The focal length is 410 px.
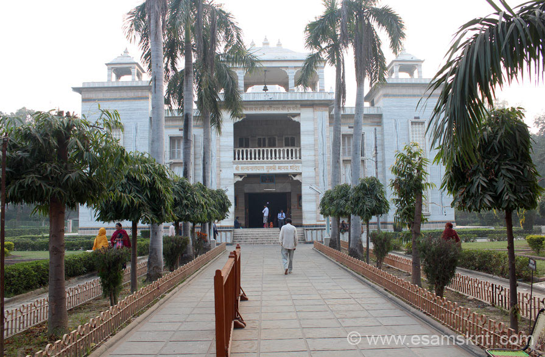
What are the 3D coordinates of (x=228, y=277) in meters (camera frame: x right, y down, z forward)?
(-0.52, 1.15, 4.73)

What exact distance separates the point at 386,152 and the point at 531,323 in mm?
22073

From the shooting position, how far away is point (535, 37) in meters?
3.97

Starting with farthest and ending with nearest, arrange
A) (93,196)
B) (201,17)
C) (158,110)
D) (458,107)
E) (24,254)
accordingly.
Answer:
1. (24,254)
2. (201,17)
3. (158,110)
4. (93,196)
5. (458,107)

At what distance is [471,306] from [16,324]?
24.4 ft

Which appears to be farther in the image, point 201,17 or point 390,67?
point 390,67

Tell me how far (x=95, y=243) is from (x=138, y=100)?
17313 millimetres

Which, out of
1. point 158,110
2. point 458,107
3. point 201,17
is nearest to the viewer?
point 458,107

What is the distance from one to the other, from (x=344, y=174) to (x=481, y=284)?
66.0ft

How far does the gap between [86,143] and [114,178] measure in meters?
0.64

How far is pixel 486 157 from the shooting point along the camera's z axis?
5.19 meters

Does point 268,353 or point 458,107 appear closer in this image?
point 458,107

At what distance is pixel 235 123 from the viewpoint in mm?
28172

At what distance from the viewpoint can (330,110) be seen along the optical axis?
91.5 ft

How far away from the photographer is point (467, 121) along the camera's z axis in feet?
12.8

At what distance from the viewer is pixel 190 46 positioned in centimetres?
1338

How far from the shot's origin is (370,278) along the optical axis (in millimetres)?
9562

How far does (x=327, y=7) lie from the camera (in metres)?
16.6

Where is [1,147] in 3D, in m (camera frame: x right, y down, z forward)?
(-3.27, -0.38, 4.92)

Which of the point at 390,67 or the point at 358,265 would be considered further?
the point at 390,67

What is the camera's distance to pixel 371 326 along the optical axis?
19.1ft

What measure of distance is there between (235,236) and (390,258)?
43.6 feet

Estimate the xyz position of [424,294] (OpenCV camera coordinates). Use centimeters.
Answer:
(238, 182, 639)
